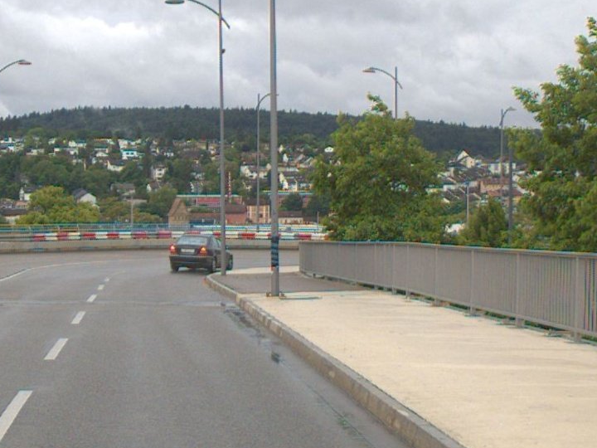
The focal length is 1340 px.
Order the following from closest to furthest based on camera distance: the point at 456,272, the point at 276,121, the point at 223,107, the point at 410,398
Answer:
1. the point at 410,398
2. the point at 456,272
3. the point at 276,121
4. the point at 223,107

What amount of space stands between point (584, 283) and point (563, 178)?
47.6 feet

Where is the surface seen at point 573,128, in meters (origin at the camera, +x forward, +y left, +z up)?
(30.23, -6.03, 2.02)

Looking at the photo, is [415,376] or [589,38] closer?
[415,376]

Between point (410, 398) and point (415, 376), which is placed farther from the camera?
point (415, 376)

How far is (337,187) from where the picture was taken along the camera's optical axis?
130ft

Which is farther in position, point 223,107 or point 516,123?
point 223,107

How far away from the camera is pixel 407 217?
37764 millimetres

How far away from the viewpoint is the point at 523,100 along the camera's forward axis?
3083cm

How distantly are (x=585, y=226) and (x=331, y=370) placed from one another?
62.9 ft

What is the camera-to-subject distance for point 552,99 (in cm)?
3016

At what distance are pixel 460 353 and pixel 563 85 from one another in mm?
17147

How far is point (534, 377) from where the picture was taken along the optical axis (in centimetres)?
1203

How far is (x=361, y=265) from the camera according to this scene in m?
31.3

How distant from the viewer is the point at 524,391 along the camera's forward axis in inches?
437

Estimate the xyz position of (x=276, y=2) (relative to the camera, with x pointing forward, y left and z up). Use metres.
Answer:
(26.67, 0.44, 4.18)

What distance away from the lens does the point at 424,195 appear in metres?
39.0

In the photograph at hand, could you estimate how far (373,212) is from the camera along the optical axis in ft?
124

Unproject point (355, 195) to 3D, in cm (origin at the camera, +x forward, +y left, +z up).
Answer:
(3875, -160, 78)

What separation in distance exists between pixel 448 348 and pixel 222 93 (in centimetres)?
2923

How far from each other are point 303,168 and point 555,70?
35.9 feet

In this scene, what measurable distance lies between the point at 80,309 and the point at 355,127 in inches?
645

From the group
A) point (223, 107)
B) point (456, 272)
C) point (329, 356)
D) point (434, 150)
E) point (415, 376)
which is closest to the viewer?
point (415, 376)
